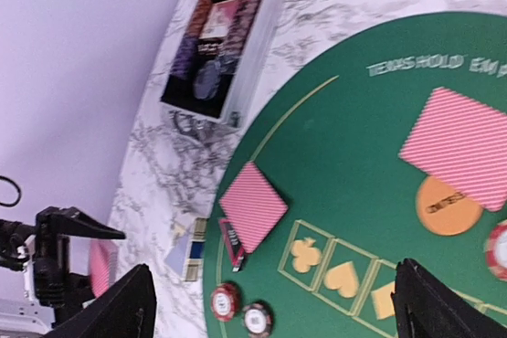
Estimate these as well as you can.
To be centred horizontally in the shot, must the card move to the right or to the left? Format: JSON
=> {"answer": "left"}
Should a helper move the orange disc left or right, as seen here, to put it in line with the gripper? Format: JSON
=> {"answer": "left"}
